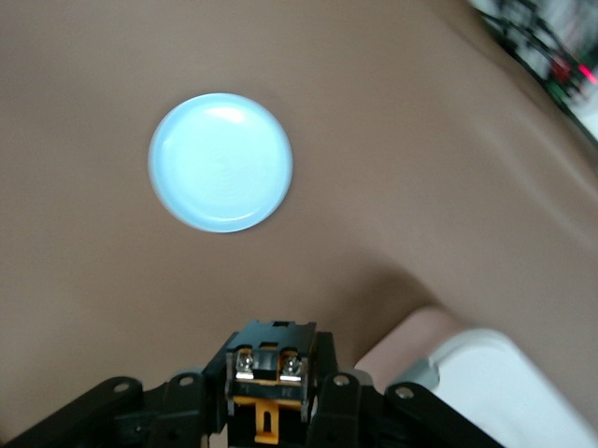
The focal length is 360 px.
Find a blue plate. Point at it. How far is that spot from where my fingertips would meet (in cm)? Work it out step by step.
Where the fingertips would meet: pixel (279, 364), depth ~ 16.4 cm
Blue plate: pixel (220, 161), depth ~ 50.1 cm
Forward = object depth - fingertip depth = 50.1 - 16.4 = 33.7 cm
Right of the fingertips ~ -10.2 cm
Down from the fingertips ~ -15.4 cm
Total distance = sqrt(forward**2 + right**2 + down**2) = sqrt(33.7**2 + (-10.2)**2 + (-15.4)**2) = 38.4 cm
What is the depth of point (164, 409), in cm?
9.6
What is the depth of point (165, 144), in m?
0.49
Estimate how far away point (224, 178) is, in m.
0.51
